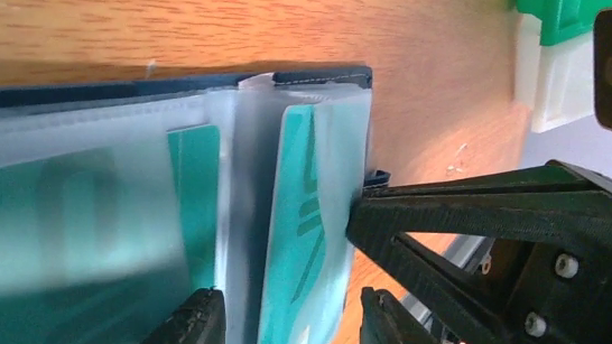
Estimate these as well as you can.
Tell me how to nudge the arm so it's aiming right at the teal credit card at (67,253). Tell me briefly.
Correction is 3.4 centimetres left and 3.0 centimetres up.
